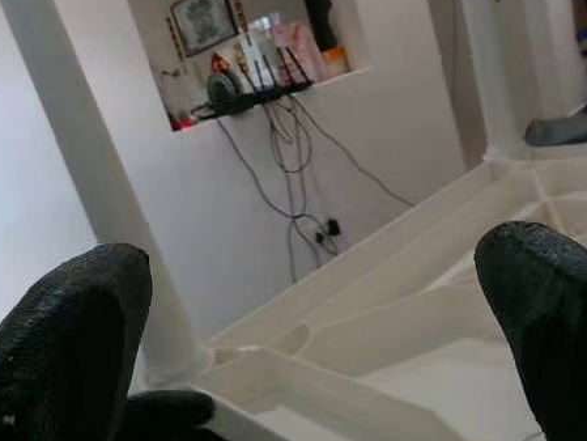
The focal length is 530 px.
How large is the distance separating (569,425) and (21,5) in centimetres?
35.1

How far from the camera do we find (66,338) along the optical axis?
2.72 inches

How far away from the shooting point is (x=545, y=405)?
3.21 inches

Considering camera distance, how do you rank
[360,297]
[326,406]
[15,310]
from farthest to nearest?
[360,297] > [326,406] > [15,310]

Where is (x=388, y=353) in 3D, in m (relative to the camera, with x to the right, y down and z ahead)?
(0.067, 0.094, 0.380)

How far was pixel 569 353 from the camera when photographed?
76 mm

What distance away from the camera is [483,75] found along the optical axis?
2.139 feet

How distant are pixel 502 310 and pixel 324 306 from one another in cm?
35.6

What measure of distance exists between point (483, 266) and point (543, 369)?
0.02 metres

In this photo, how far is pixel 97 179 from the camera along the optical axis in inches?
13.51

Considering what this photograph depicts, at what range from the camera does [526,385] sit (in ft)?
0.29

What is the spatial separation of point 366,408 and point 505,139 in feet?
1.58

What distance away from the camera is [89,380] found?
0.241 feet

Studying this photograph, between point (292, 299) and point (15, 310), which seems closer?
point (15, 310)

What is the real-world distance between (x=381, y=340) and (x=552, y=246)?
0.31 metres

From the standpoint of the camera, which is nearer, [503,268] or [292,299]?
[503,268]

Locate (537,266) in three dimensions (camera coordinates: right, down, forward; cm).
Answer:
(3.8, 0.7, 8.3)

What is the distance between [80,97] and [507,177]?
0.48m

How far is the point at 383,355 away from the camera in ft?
1.25

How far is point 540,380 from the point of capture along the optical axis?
83 millimetres

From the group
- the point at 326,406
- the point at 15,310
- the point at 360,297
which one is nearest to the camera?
the point at 15,310

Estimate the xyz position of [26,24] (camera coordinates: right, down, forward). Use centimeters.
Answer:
(-16.7, -12.3, 31.7)
